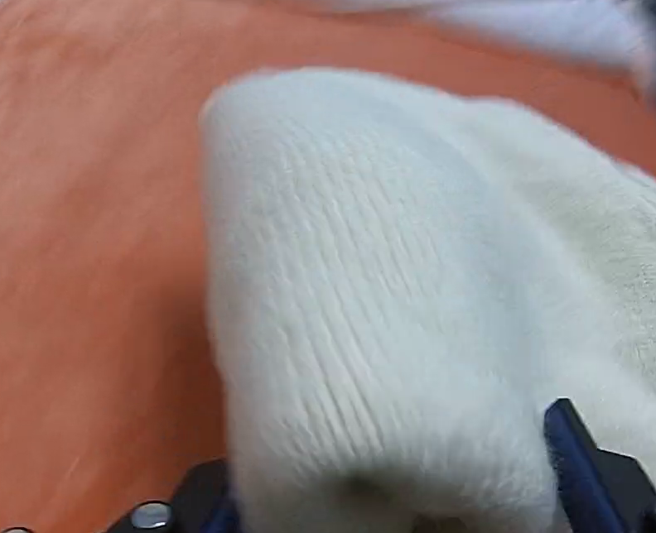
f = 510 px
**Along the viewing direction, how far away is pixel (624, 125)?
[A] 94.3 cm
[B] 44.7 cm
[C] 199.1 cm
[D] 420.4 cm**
A

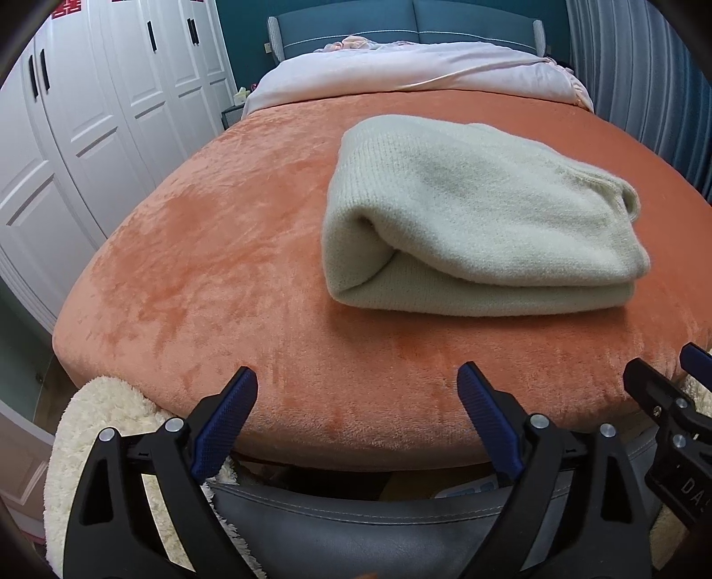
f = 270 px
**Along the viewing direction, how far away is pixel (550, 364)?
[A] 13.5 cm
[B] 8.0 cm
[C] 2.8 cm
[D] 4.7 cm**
A

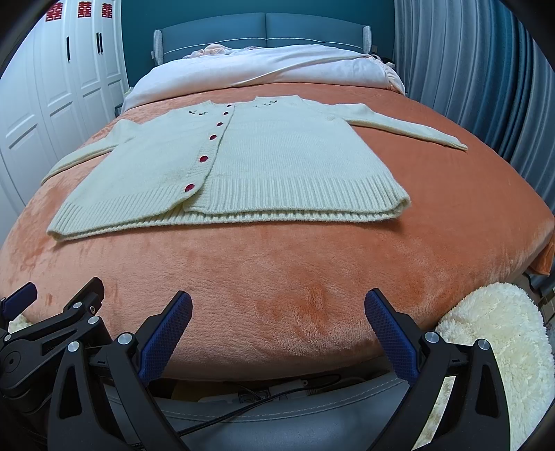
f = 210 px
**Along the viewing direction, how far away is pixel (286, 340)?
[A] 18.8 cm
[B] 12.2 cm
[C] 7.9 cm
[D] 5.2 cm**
B

